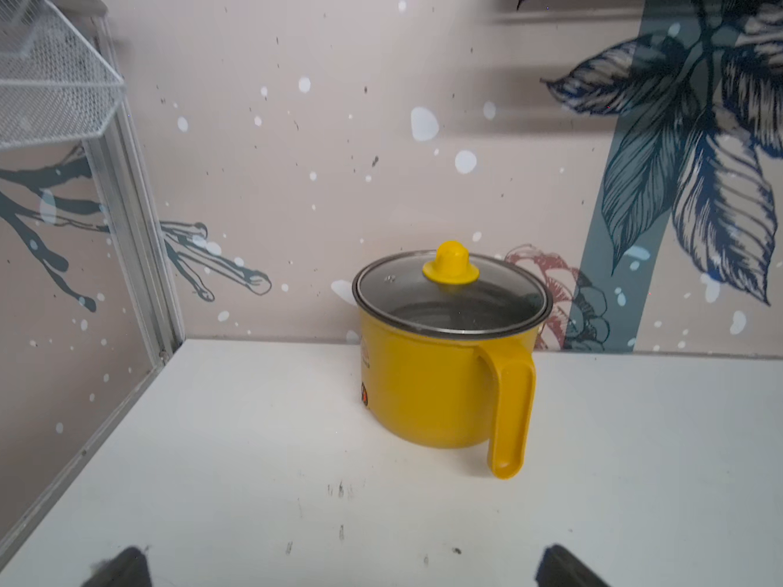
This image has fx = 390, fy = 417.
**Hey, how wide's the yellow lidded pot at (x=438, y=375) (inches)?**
5.5 in

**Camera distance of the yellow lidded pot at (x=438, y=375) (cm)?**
31.0 cm

